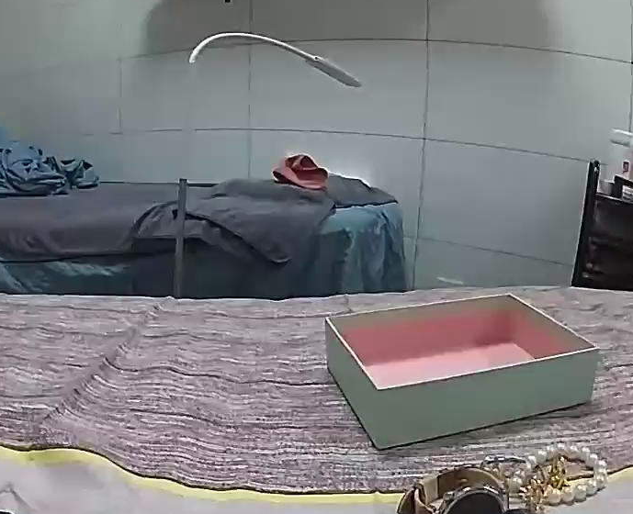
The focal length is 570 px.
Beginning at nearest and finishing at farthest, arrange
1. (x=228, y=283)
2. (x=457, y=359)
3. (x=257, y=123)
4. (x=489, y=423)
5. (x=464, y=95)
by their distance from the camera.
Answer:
(x=489, y=423) → (x=457, y=359) → (x=228, y=283) → (x=464, y=95) → (x=257, y=123)

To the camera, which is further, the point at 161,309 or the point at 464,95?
the point at 464,95

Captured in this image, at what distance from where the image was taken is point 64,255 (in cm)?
129.3

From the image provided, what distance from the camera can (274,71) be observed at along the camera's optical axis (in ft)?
5.858

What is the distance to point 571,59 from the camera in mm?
1398

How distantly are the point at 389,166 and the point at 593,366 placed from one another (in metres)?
1.319

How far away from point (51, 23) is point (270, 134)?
1.225 metres

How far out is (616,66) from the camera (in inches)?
52.96

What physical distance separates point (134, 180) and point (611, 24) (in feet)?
5.705

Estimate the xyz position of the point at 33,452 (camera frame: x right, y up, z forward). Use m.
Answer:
(-0.198, -0.133, 0.343)

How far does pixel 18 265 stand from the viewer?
137.0cm

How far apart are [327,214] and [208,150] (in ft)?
3.053

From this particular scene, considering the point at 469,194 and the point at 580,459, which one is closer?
the point at 580,459

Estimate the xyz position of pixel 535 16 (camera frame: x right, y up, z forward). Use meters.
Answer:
(0.623, 0.698, 1.417)

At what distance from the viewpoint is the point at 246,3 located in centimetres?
177.8

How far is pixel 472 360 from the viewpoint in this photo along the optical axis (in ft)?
1.696

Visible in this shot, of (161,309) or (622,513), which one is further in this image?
(161,309)

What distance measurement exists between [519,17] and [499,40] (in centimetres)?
9.5

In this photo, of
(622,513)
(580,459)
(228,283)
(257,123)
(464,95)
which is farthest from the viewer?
(257,123)

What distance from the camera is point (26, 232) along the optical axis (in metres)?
1.376

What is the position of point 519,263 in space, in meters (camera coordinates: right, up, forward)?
(0.589, -0.005, 1.571)

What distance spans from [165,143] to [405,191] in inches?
35.57

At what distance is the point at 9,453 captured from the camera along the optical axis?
339 millimetres
